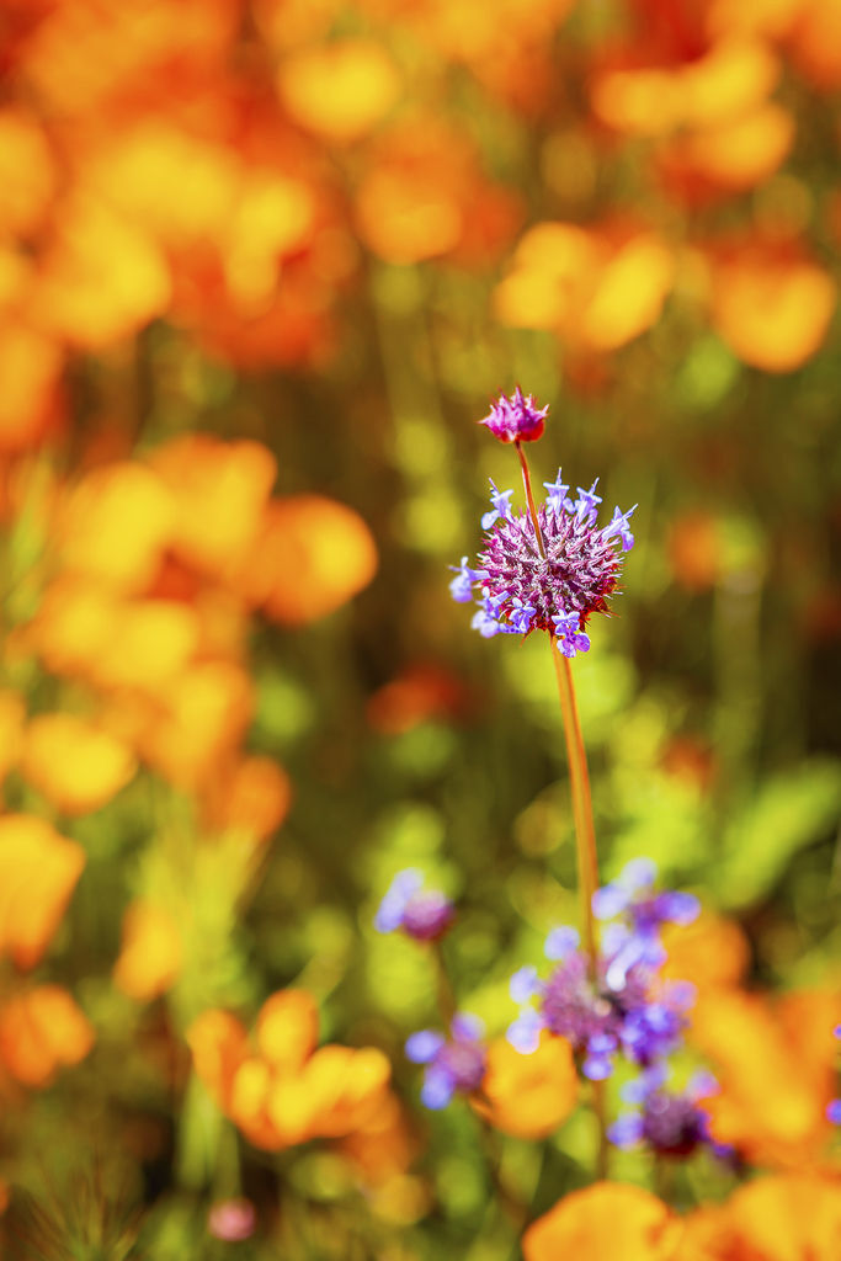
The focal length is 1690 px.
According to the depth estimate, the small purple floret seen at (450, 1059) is 11 inches from the camera.
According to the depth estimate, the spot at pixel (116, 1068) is 16 inches from the camera.
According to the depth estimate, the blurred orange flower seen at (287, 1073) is 11 inches from the camera.
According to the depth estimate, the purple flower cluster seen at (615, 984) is 10 inches from the camera.
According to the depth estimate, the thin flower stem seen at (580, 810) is 9 inches from the camera.
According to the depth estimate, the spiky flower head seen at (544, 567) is 9 inches from the camera.
